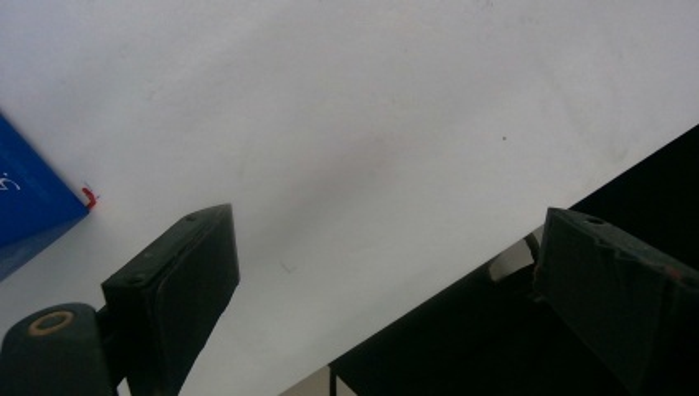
1. camera to pixel [109, 68] distance pls
(Unit: mm)
163
2. what depth is pixel [195, 268] at
(Unit: mm)
76
3. What's the camera depth reading for pixel [452, 235]? (Unit: mm)
193
4. how far is it pixel [452, 235] to pixel [0, 271]
(Unit: mm)
213
5. Tell me the distance from the viewpoint to pixel [0, 271]. (Unit: mm)
157
6. Please give distance of pixel [292, 65] from pixel [109, 68]. (Unit: mm)
84
7. For this image, determine the depth of pixel [292, 65]. (Unit: mm)
169
